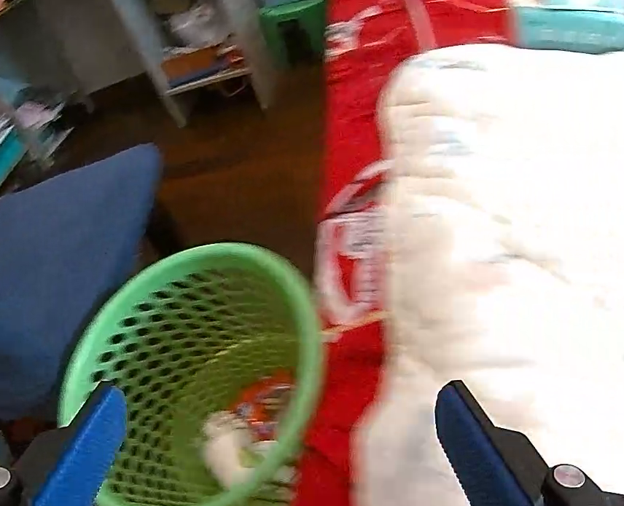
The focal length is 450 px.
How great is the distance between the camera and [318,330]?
33.2 centimetres

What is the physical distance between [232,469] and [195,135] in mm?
1339

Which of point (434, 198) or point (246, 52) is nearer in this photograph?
point (434, 198)

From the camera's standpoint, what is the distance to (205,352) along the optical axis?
0.53m

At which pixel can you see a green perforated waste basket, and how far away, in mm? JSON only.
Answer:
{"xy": [308, 326], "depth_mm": 333}

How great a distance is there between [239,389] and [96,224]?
297 millimetres

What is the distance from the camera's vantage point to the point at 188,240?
3.966 feet

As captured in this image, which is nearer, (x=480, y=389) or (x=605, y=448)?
(x=605, y=448)

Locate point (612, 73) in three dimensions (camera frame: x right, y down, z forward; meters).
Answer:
(0.295, -0.175, 0.339)

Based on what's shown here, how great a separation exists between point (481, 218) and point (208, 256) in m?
0.27

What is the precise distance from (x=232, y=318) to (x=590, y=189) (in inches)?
15.36

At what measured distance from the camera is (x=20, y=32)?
169.9 centimetres

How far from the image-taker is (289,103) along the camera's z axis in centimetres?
151.7

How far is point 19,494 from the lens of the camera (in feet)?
0.20

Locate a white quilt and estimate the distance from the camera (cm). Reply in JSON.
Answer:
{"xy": [570, 246], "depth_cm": 22.0}

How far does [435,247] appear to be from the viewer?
26.0 centimetres

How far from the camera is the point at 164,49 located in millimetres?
1463

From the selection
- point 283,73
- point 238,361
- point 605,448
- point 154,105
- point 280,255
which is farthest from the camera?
point 154,105

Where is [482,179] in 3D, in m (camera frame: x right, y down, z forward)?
(0.113, -0.049, 0.280)
